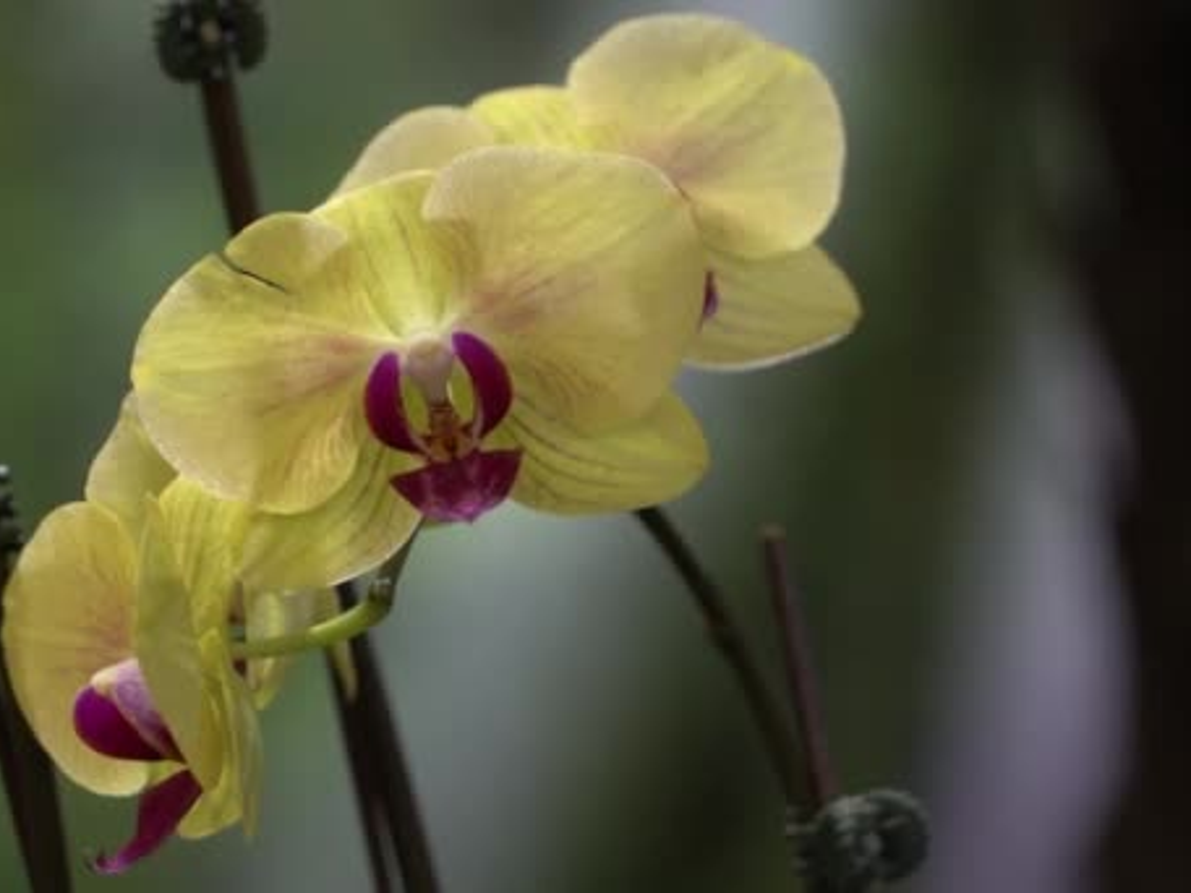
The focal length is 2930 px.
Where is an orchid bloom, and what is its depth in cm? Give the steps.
Position in the image: (432, 359)
Edges: (150, 432), (698, 285)
Size in the image = √((698 - 150)² + (432 - 285)²) = 567 px
Actual size ≈ 8.6 cm
Distance = focal length × actual size / size in the image = 2930 × 8.6 / 567 = 44.4 cm
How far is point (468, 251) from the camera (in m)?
0.45
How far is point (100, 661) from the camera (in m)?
0.44
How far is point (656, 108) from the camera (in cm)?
48.1
